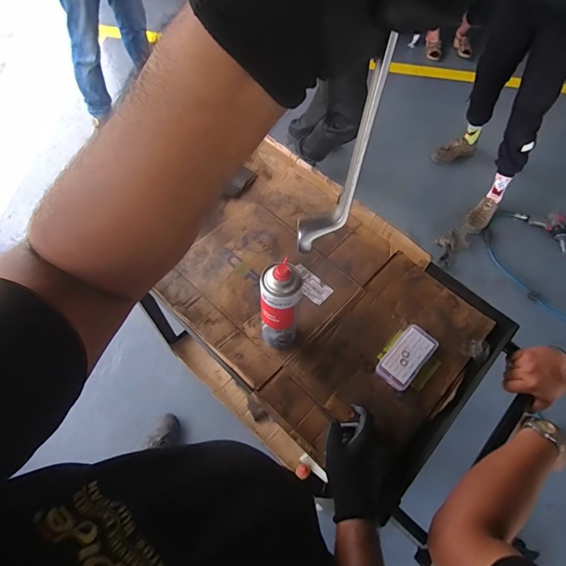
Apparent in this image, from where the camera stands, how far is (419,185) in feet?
6.559

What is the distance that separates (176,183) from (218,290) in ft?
1.866

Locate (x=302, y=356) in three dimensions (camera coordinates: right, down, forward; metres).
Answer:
(0.038, 0.140, 0.702)

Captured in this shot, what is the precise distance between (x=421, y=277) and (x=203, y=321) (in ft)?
1.525

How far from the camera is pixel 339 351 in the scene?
0.714m

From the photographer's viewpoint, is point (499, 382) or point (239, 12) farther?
point (499, 382)

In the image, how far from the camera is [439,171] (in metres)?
2.035

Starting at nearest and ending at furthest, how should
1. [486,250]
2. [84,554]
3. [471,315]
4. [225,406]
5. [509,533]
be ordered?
[84,554] < [509,533] < [471,315] < [225,406] < [486,250]

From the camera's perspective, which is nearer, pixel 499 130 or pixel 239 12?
pixel 239 12

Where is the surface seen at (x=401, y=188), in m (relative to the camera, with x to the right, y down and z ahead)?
(0.638, -0.505, 2.007)

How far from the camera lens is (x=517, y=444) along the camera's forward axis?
59.4cm

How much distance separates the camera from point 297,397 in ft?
2.189

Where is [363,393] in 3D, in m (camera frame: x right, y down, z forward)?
(0.148, 0.202, 0.673)

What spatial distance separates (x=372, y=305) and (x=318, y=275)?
5.10 inches

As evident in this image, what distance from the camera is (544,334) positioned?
59.48 inches

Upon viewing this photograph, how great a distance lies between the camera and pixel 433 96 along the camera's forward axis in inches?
79.73

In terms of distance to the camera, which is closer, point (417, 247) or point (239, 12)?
point (239, 12)

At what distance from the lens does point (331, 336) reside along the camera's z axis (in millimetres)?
728

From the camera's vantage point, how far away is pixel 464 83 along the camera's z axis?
6.295 feet

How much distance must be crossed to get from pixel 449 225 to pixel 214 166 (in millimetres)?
1848

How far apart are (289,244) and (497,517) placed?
600 millimetres

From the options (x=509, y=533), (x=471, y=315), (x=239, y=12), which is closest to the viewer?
(x=239, y=12)

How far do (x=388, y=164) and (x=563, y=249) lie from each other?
98.7 cm
